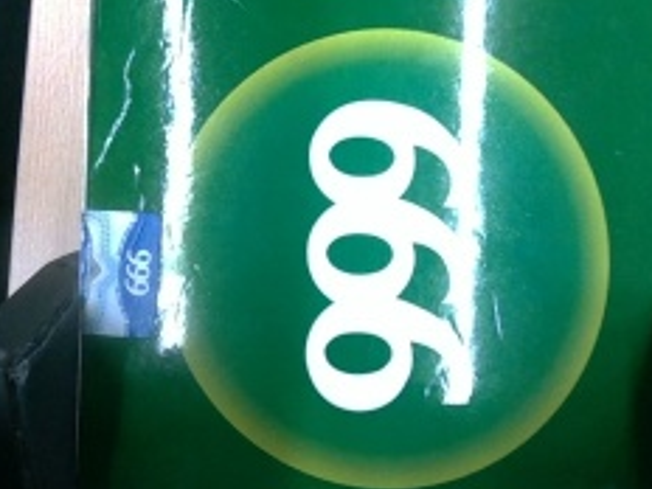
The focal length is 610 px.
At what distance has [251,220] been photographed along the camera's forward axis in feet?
0.249

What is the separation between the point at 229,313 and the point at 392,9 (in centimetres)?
4.3

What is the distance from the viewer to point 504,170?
78 millimetres

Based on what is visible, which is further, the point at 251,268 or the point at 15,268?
the point at 15,268

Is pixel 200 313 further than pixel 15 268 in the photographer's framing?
No

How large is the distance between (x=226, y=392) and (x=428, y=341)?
26mm

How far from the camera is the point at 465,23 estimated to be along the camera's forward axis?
3.07 inches

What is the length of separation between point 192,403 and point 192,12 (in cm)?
4.9

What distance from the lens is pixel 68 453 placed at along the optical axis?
0.074m

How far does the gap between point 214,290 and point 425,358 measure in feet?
0.091

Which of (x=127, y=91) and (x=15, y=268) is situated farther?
(x=15, y=268)

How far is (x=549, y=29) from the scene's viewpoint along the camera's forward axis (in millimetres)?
79

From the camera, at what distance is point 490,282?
7.8 cm

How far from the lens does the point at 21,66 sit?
1.126 feet

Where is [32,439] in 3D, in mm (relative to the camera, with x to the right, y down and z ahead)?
(-32, 21, 66)

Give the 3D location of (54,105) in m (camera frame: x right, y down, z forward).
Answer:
(-0.099, -0.051, 0.220)

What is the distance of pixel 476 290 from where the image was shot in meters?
0.078

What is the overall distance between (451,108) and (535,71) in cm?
1.2

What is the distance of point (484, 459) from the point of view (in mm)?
77

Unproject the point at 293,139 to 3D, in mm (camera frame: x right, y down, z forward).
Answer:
(-4, -13, 76)
